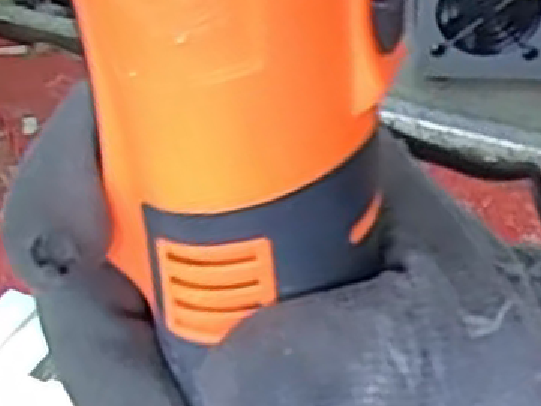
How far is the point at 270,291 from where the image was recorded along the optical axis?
172mm

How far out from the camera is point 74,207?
0.184 metres

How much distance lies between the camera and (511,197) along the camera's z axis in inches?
28.08

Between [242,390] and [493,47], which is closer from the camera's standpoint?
[242,390]

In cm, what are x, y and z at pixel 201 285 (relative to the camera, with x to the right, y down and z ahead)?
(-1.1, 1.3, 17.5)

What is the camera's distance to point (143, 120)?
0.158m

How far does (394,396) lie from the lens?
0.167 m

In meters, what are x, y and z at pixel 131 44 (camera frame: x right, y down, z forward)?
(-0.019, -0.022, 0.150)

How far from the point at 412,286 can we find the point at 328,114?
3.5cm

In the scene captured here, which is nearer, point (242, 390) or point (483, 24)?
point (242, 390)

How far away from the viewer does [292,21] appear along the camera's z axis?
0.143m

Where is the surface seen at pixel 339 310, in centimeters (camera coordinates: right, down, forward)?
(1.0, 1.6, 16.8)

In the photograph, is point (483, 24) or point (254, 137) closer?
point (254, 137)

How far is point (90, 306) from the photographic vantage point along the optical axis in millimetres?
195

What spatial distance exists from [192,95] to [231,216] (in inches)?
0.87

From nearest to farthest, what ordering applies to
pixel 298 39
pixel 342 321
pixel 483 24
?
pixel 298 39 < pixel 342 321 < pixel 483 24

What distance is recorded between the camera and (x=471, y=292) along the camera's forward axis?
0.606ft

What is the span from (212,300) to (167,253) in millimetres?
10

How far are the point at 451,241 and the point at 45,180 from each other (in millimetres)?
72

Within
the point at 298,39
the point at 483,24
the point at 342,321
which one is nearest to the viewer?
the point at 298,39

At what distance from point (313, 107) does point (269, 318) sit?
3.5 cm

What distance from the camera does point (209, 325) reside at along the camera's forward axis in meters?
0.179

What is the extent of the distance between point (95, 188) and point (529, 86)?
0.636 meters
